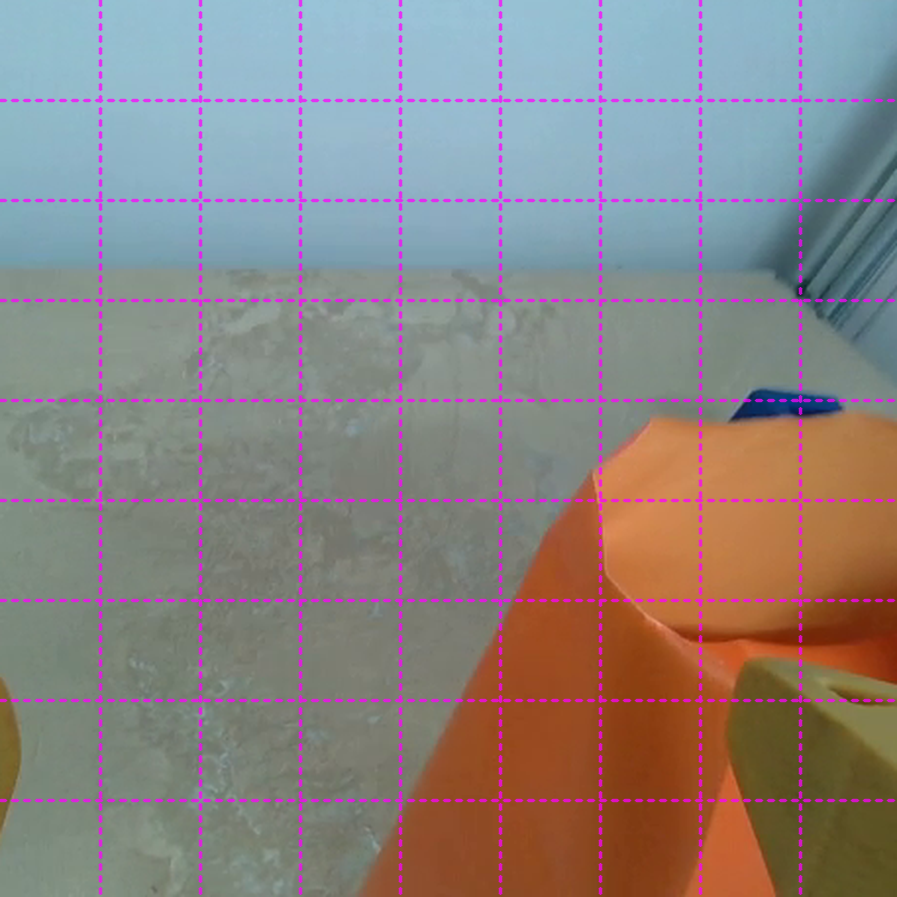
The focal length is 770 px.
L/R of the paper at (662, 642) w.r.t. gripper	right
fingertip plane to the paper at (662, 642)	0.013 m
